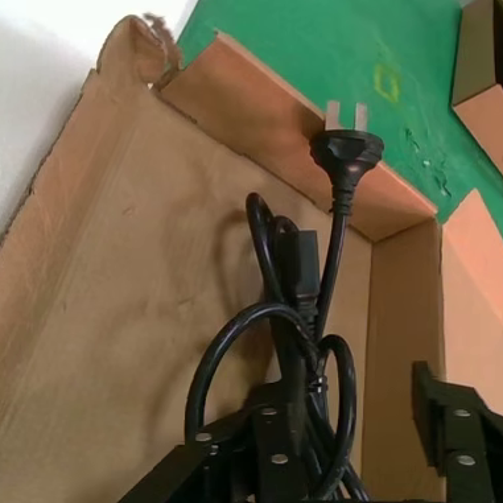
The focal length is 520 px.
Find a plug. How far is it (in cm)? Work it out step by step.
Pixel: (346, 153)
Edges: (311, 140), (370, 169)
Span in pixels = sqrt((370 - 311)^2 + (169 - 140)^2) = 66 px
True span: about 3.3 cm
Depth = focal length * true span / span in pixels = 520 * 3.3 / 66 = 26.0 cm
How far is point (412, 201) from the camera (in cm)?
31.8
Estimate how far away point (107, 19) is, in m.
0.270
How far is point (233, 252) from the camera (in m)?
0.263
